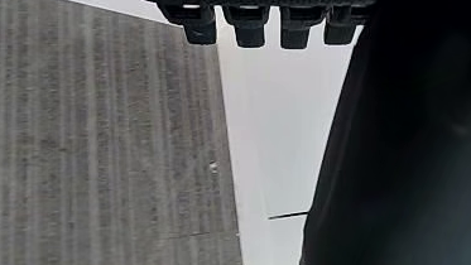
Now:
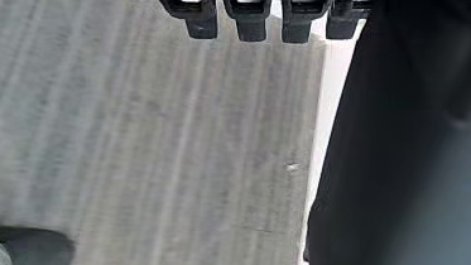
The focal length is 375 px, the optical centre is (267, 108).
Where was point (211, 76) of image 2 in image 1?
[107, 97]
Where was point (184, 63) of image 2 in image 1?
[73, 91]
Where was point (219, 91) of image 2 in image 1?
[119, 110]
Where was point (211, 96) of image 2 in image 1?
[113, 117]
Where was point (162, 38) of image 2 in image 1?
[38, 71]
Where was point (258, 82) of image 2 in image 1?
[158, 92]
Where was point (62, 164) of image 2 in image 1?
out of view
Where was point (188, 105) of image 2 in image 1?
[90, 132]
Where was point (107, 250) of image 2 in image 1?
out of view
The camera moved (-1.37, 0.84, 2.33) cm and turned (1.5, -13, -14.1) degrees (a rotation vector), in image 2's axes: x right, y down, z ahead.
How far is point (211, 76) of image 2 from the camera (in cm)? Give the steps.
Same point in image 1: (107, 97)
Lens distortion: small
Corrected for the turn = (107, 97) rotated by (-1.5, 13, 14.1) degrees = (205, 81)
Parallax in x = 205 - 211 = -6 px, too small to triangulate
Depth by eye: about 67.6 cm
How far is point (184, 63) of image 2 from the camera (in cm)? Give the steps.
Same point in image 1: (73, 91)
Lens distortion: small
Corrected for the turn = (73, 91) rotated by (-1.5, 13, 14.1) degrees = (178, 69)
Parallax in x = 178 - 184 = -6 px, too small to triangulate
Depth by eye: about 65.6 cm
